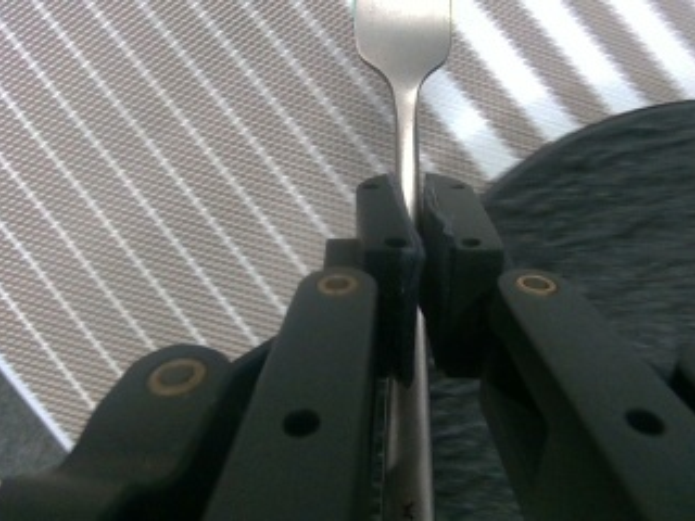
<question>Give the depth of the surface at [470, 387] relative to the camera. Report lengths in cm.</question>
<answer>13.1</answer>
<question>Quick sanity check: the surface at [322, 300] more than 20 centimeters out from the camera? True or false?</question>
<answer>false</answer>
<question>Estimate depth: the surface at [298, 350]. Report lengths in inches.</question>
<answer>2.5</answer>
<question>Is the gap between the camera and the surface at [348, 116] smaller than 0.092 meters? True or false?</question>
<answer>false</answer>
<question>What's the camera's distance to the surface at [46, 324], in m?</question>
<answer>0.146</answer>
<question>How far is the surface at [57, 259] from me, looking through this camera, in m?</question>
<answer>0.147</answer>
